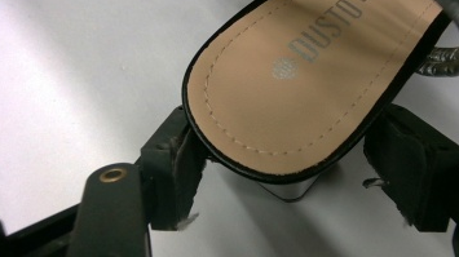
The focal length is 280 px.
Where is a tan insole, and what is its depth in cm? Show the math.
Position in the image: (294, 72)
Opposite edges: (258, 8), (365, 115)
Size in the image = √((365 - 258)² + (115 - 8)²) = 151 px
Real size ≈ 4.5 cm
Distance = focal length × real size / size in the image = 280 × 4.5 / 151 = 8.3 cm
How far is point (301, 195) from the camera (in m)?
0.12
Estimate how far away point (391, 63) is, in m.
0.08
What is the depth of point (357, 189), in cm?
11.8
